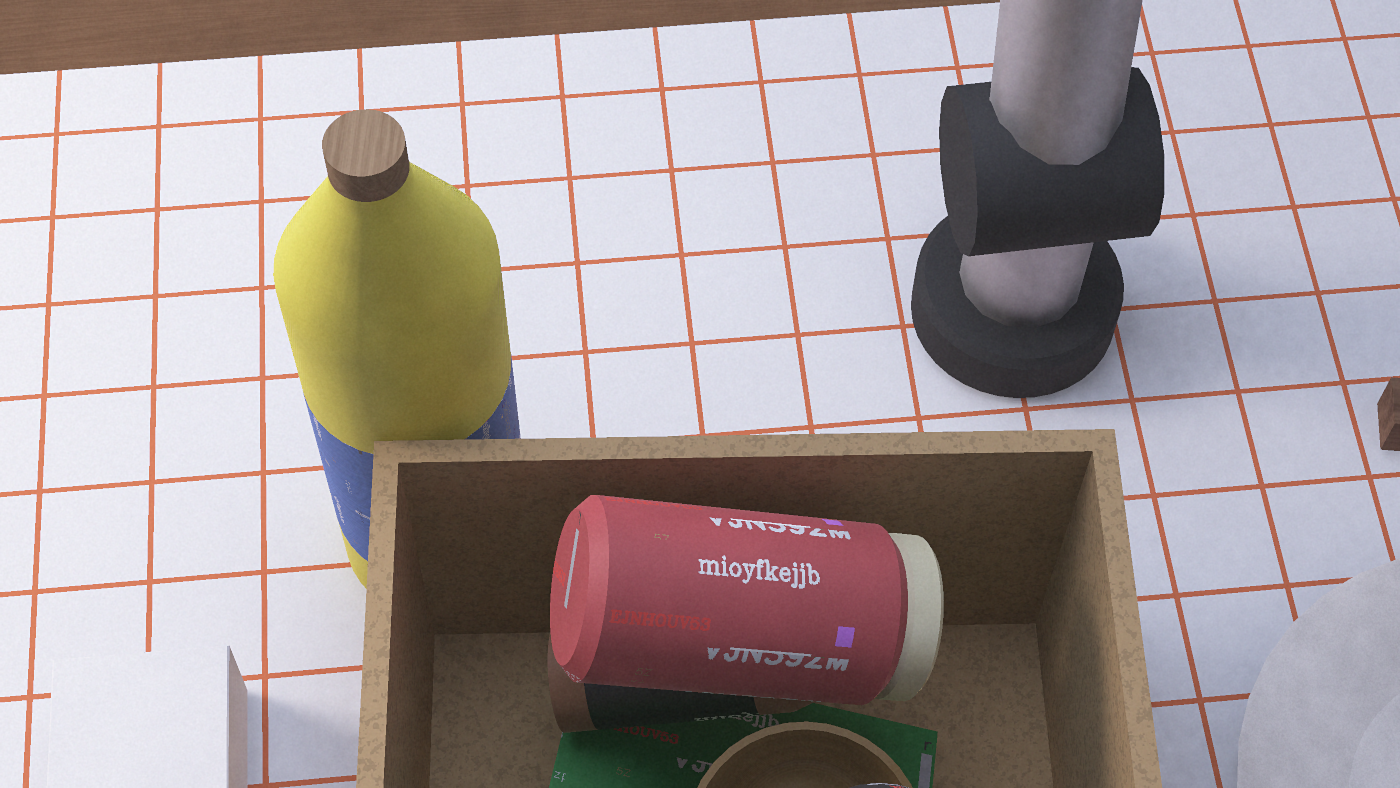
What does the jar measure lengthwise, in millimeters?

154 millimetres

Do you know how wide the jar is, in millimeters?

71 millimetres

